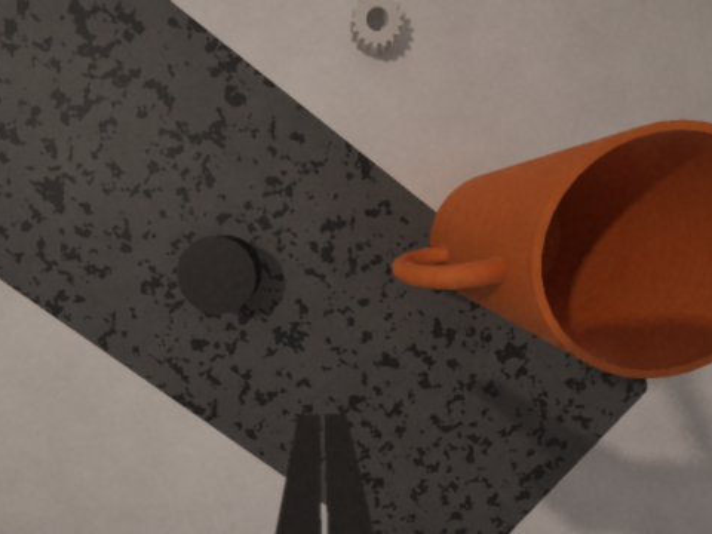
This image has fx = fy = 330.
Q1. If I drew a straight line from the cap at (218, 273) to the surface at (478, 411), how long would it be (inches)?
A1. approx. 8.1 in

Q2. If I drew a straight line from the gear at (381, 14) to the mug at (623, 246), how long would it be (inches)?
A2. approx. 7.4 in

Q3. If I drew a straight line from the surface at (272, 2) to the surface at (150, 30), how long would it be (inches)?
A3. approx. 3.1 in

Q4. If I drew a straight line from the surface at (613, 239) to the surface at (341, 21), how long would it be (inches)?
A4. approx. 7.9 in

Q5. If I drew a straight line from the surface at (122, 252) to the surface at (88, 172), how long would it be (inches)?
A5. approx. 2.2 in

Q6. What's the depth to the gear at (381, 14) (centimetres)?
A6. approx. 20.2 cm

